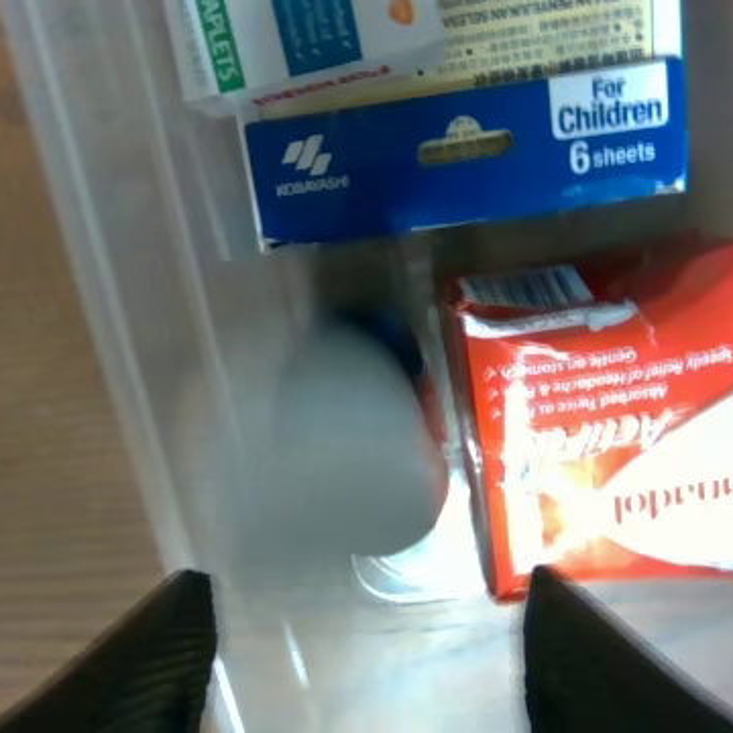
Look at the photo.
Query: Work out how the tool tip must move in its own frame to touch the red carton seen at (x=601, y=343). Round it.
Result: right 0.06 metres / up 0.01 metres / forward 0.06 metres
